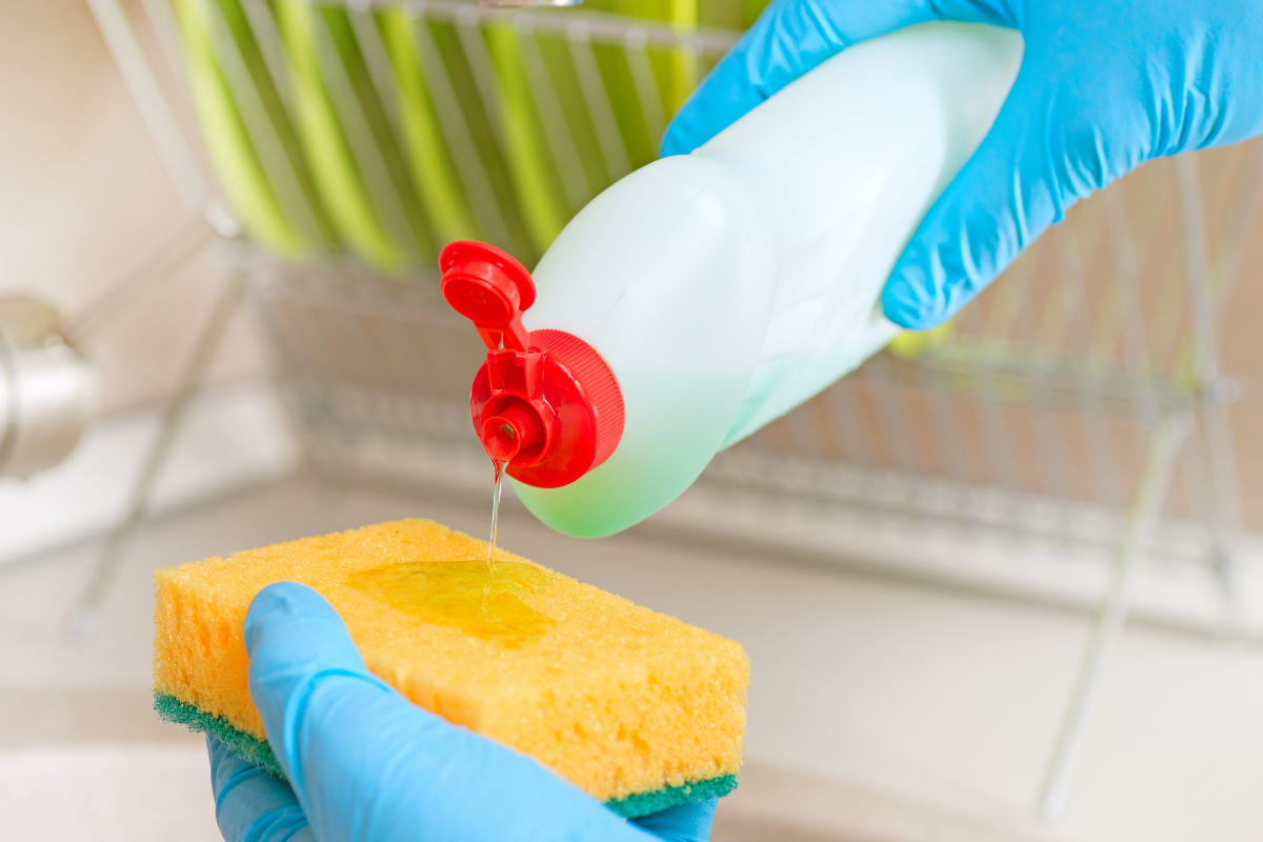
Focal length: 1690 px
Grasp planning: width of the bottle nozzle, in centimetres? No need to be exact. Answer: 2
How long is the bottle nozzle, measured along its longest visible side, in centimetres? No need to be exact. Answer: 4
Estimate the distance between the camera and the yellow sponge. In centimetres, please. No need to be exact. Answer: 29
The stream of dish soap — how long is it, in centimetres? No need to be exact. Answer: 2
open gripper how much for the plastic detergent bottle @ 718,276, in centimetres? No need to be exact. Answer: 5
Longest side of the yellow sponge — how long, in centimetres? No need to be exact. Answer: 11
